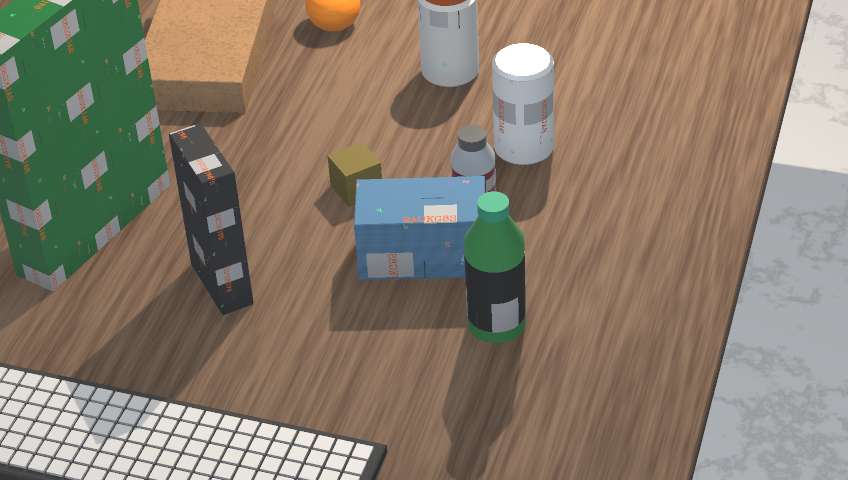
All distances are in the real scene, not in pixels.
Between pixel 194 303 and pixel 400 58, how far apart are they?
459mm

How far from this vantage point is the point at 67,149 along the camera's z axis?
188.7cm

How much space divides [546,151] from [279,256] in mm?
320

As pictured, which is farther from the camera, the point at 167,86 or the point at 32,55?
the point at 167,86

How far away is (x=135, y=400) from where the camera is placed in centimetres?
180.3

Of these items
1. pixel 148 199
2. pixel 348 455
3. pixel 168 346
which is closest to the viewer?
pixel 348 455

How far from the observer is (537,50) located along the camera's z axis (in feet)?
6.620

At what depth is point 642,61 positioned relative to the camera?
2.198 m

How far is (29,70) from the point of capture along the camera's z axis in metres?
1.795

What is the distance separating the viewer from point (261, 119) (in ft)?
7.051

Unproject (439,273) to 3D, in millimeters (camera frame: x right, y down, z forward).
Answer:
(16, 34, 1931)

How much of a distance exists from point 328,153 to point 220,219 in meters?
0.292

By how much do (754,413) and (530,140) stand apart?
73.4cm

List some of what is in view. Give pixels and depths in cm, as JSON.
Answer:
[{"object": "bottle", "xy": [495, 272], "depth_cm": 179.9}, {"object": "box", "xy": [207, 53], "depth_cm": 217.4}]

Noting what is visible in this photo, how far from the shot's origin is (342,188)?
6.638ft

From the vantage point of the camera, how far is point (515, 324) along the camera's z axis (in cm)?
185.4

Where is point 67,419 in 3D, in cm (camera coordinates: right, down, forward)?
(-33.8, 17.0, 178.8)

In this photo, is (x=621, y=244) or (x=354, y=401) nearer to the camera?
(x=354, y=401)
